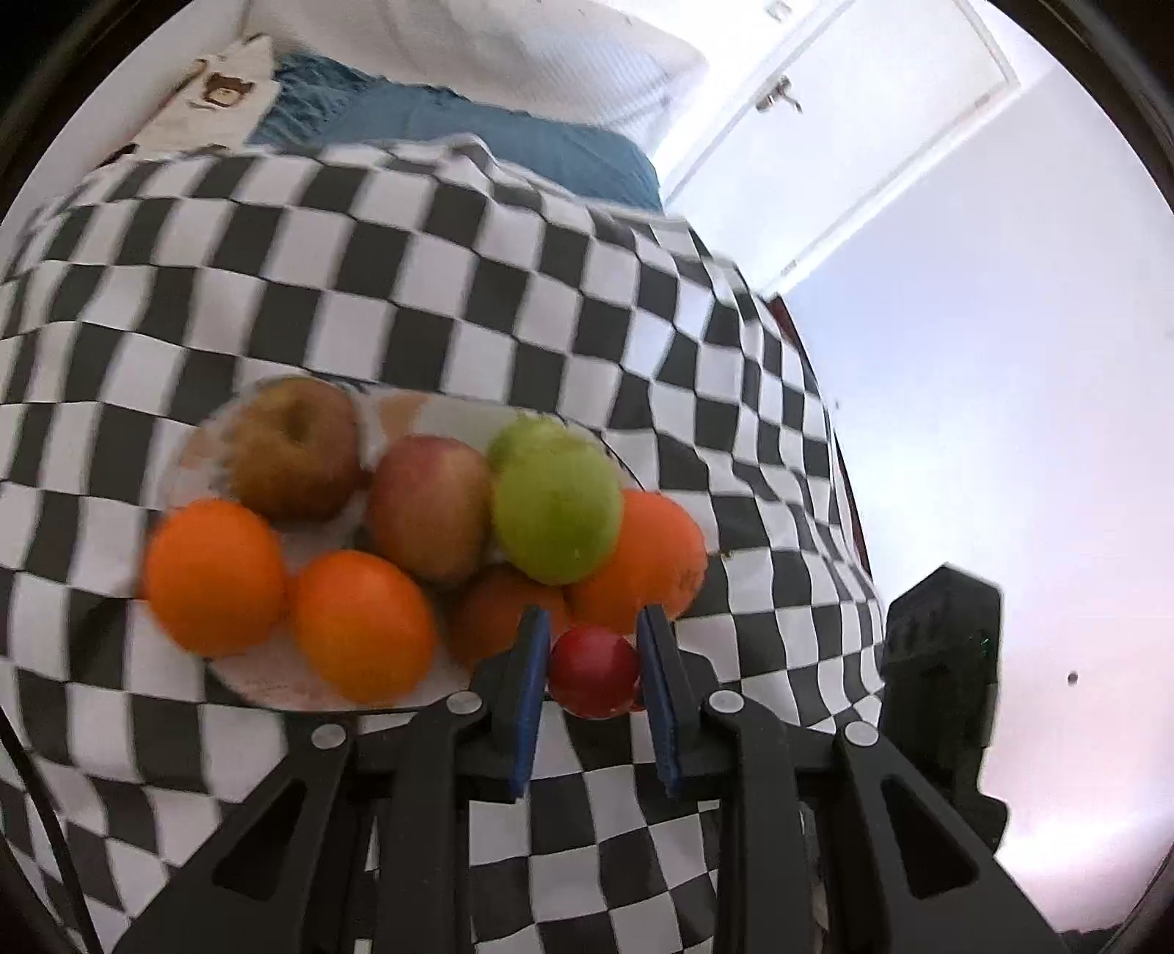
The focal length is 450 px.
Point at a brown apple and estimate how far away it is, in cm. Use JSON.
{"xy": [293, 448], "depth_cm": 14.4}
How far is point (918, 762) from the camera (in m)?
0.108
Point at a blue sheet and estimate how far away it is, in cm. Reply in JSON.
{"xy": [470, 123], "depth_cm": 86.1}
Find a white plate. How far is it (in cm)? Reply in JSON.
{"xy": [249, 678], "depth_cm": 13.4}
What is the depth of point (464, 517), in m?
0.173
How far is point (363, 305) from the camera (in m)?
0.202
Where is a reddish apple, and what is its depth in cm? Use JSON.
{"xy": [430, 505], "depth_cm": 16.7}
